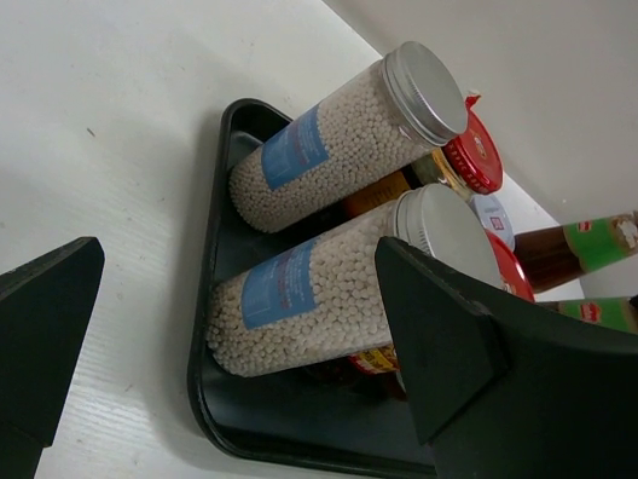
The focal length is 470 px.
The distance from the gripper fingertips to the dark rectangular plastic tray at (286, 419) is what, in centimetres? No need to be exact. 18 centimetres.
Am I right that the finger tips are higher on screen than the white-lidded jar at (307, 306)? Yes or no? Yes.
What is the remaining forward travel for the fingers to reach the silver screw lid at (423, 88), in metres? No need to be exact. 0.11 metres.
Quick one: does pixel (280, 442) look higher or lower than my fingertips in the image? Lower.
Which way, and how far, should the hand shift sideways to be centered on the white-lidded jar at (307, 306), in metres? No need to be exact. 0.03 metres right.
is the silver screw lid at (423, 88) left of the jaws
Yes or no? No.
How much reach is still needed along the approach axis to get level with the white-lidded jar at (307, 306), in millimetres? 15 millimetres.
